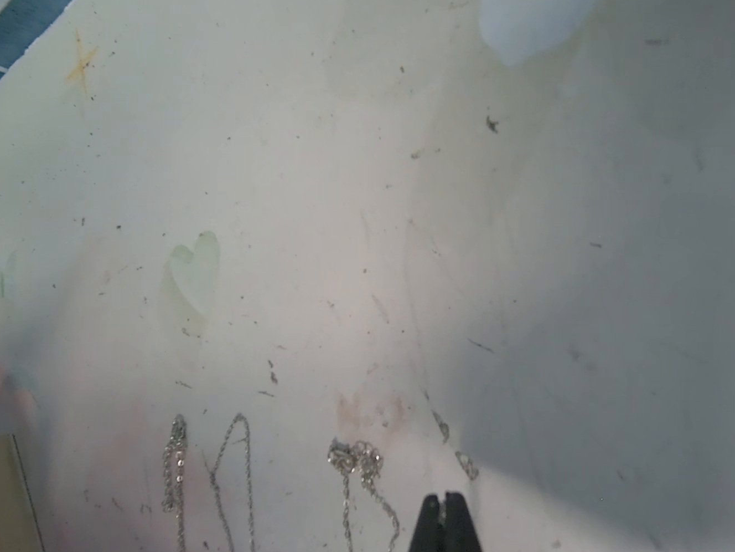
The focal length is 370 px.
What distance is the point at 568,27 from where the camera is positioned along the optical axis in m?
0.094

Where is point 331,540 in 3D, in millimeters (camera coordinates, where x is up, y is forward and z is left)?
(-90, 136, 12)

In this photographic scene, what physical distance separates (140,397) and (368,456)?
0.134m

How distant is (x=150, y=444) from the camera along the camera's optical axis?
0.655ft

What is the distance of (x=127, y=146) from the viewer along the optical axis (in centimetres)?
21.2

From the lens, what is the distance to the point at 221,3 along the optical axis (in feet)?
0.568

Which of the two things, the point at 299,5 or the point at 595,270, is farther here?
the point at 299,5

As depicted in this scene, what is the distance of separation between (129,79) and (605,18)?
21.3 centimetres

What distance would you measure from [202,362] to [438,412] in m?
0.113

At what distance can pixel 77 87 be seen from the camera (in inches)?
9.39

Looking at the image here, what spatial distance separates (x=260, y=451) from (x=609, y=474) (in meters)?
0.128

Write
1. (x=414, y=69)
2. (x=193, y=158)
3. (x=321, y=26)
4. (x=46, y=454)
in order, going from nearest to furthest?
(x=414, y=69), (x=321, y=26), (x=193, y=158), (x=46, y=454)

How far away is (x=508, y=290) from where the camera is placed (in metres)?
0.101

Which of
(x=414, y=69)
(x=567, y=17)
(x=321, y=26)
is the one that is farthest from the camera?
(x=321, y=26)

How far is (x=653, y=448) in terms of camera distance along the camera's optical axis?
0.259ft

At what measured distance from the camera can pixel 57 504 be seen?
25.3cm

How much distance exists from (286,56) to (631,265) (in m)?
0.138

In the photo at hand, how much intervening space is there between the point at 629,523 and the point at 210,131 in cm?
19.8

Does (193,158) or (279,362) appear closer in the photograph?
(279,362)

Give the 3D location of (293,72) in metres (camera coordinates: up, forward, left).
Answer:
(0.070, 0.150, 0.026)

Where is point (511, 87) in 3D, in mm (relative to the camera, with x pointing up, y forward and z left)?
(49, 102, -41)

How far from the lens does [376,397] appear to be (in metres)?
0.126
